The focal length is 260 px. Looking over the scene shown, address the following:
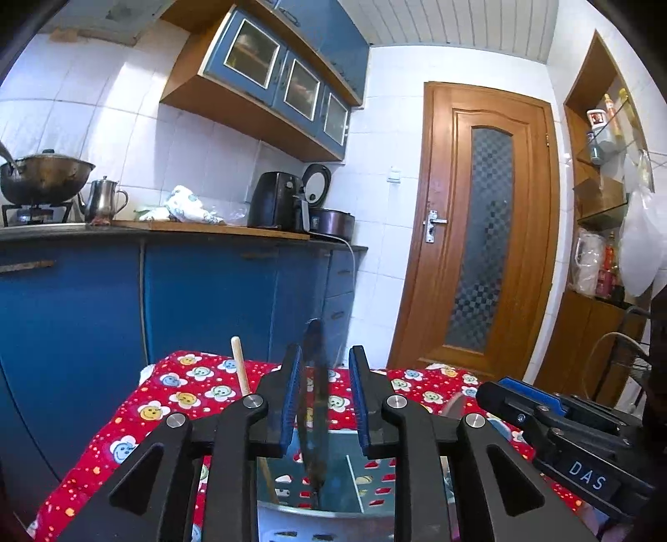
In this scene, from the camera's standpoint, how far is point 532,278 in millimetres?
1082

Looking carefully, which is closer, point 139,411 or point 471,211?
point 139,411

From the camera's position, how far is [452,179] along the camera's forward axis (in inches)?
47.98

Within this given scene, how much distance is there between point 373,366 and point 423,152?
1342 millimetres

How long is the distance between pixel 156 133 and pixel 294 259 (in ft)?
2.607

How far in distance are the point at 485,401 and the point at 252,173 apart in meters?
1.426

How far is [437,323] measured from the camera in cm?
134.1

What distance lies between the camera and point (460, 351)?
4.257 feet

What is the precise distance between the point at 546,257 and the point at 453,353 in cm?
77.9

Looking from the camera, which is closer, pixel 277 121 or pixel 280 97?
pixel 280 97

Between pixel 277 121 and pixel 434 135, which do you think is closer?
pixel 277 121

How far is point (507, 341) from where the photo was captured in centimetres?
117.0

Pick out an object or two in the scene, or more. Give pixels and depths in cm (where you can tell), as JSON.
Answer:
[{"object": "wooden stick", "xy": [241, 367], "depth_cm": 12.7}, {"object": "dark flat metal utensil", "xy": [314, 396]}]

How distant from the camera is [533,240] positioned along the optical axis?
1.057m

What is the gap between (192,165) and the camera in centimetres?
94.4

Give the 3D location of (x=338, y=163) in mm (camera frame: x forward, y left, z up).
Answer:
(1541, -67, 792)

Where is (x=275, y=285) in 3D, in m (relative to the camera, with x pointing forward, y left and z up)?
(0.872, 0.180, 0.000)

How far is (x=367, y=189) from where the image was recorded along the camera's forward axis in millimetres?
1480
